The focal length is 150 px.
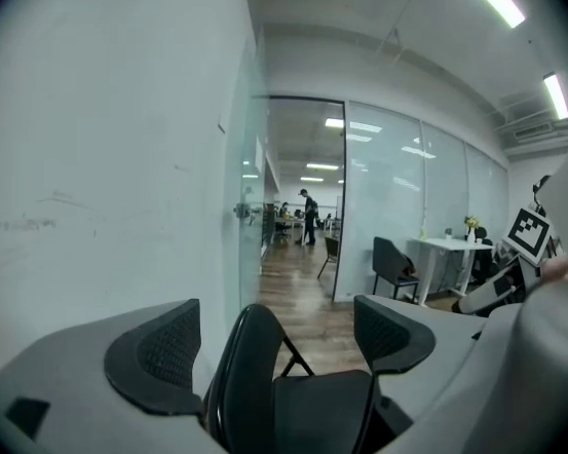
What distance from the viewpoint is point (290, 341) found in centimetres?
47.8

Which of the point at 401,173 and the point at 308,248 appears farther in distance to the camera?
the point at 308,248

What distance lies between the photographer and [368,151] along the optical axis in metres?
1.558

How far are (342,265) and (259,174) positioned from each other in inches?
51.35

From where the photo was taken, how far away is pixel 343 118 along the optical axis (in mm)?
1527

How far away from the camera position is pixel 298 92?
1436mm

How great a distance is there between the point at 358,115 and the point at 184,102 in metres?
1.896

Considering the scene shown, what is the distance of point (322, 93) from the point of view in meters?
1.439

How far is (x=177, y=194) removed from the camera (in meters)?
0.425

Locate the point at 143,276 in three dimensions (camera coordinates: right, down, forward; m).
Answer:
(-0.352, 0.128, 0.298)

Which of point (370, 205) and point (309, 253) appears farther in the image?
point (309, 253)

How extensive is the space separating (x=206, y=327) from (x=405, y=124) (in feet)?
9.130

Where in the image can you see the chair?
(314, 425)

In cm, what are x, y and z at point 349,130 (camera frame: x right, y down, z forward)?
(75.5, -108.7, 153.1)

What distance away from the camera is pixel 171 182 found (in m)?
0.389

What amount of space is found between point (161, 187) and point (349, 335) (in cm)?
160.6

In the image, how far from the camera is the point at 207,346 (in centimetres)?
62.2

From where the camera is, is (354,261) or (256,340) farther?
(354,261)
